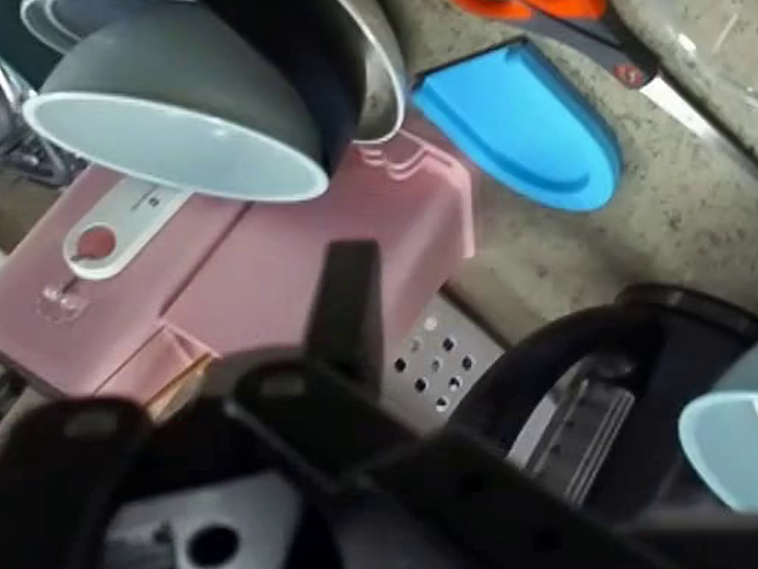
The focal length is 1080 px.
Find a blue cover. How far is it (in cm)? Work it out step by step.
Location: (501, 101)
Edges: (460, 61), (603, 204)
Apparent size = √((603 - 460)² + (204 - 61)²) = 202 px
Real size ≈ 10.0 cm
Depth = focal length · real size / apparent size = 1080 · 10.0 / 202 = 53.5 cm
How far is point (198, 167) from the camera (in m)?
0.55
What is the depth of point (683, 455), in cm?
53.7
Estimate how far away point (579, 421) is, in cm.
55.6
